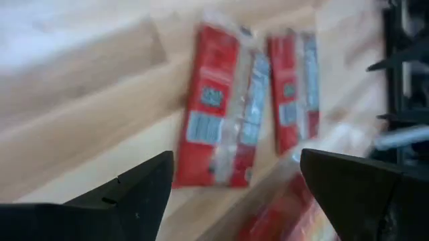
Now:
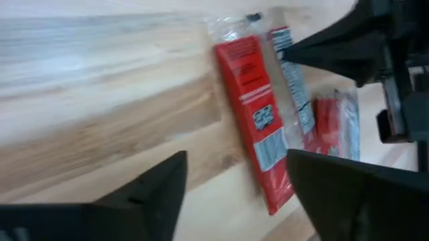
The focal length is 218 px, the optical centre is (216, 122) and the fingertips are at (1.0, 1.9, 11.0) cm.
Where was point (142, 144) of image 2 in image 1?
[89, 86]
